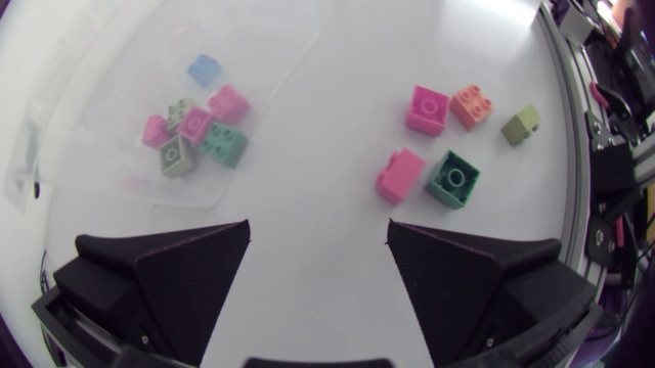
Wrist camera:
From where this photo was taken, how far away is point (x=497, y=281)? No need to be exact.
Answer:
Close to 37 millimeters.
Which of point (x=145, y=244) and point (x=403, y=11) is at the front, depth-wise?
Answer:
It looks like point (x=145, y=244) is nearer.
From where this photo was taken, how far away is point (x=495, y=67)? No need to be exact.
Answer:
Looks like 190 millimeters.
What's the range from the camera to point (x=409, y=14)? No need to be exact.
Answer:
It's about 231 millimeters away.
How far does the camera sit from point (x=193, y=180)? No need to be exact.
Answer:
About 206 millimeters from the camera.
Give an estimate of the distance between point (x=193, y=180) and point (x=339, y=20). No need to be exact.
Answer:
About 245 millimeters, straight-line.
